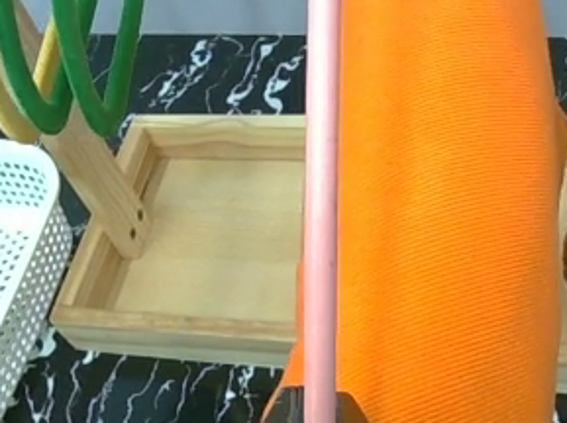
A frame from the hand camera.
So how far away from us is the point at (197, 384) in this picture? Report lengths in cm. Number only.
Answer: 63.8
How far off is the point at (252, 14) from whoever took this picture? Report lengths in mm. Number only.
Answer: 887
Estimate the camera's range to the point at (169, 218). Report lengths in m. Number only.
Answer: 0.754
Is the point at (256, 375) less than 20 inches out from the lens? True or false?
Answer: false
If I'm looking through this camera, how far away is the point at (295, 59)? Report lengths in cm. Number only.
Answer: 86.5
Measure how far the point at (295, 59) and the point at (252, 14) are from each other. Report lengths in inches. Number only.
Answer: 2.9
